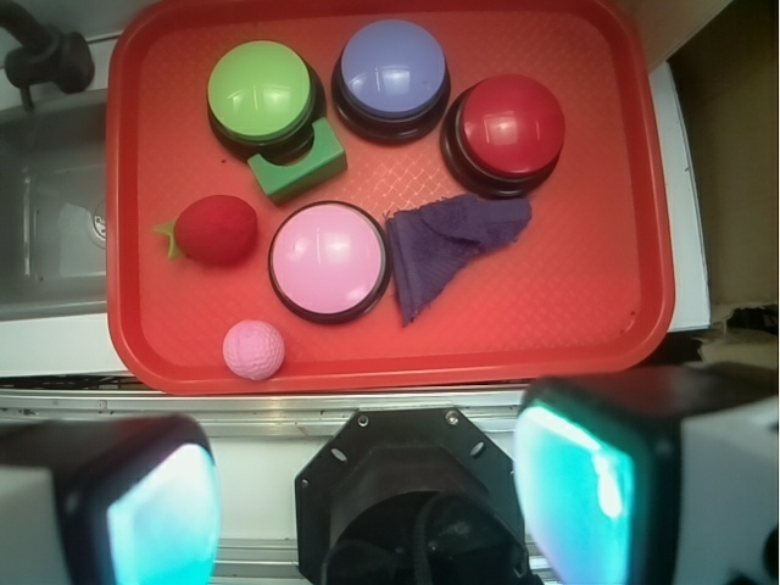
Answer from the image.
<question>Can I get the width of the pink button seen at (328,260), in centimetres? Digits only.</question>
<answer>7.8</answer>
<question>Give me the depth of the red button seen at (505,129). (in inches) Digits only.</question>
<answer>10.5</answer>
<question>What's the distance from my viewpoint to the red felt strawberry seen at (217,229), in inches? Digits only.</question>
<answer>10.3</answer>
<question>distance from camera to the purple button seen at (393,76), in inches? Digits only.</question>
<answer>10.5</answer>
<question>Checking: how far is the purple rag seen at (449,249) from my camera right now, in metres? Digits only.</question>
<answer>0.277</answer>
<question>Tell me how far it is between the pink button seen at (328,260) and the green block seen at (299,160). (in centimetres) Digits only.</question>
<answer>7.5</answer>
